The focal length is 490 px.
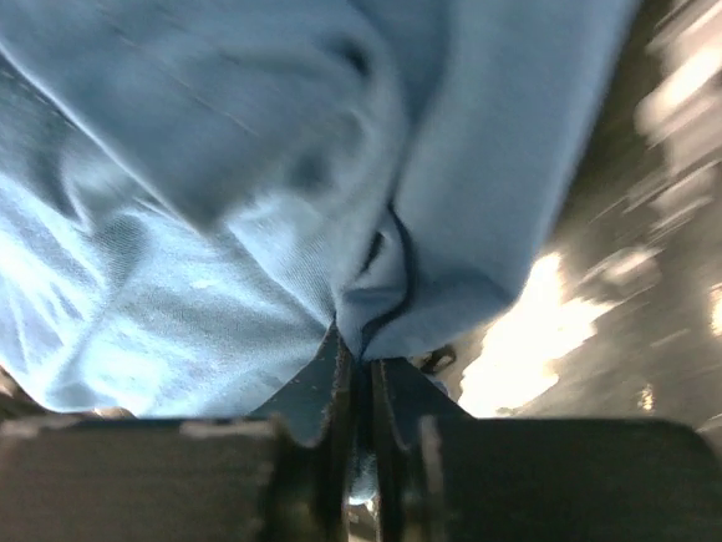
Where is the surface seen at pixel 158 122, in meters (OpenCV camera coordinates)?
(-0.044, -0.032, 0.106)

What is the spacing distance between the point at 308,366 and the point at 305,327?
33 millimetres

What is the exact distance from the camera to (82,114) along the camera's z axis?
10.8 centimetres

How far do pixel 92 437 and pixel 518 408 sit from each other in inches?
5.62

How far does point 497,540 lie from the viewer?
0.029 metres

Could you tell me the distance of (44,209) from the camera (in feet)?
0.465

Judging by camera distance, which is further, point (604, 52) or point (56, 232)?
point (56, 232)

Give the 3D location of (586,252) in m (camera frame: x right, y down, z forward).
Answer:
(0.048, -0.004, 0.103)

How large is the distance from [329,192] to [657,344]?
85mm

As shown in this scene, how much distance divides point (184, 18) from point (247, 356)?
0.304 feet

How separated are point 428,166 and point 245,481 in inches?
3.07

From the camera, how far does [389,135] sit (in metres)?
0.096

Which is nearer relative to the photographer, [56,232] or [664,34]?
[664,34]

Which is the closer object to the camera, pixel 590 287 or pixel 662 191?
pixel 662 191

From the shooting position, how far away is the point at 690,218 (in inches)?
3.50

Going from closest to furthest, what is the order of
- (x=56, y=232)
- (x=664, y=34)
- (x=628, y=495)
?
(x=628, y=495) → (x=664, y=34) → (x=56, y=232)

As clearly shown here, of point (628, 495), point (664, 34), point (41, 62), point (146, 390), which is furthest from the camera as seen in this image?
point (146, 390)

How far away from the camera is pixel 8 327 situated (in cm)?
18.2

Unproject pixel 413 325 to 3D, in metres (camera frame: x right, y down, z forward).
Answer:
(0.012, 0.013, 0.115)

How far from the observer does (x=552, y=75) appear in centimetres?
7.8

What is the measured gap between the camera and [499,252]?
104 millimetres

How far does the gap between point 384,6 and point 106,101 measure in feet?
0.214

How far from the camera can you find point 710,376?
0.375 ft
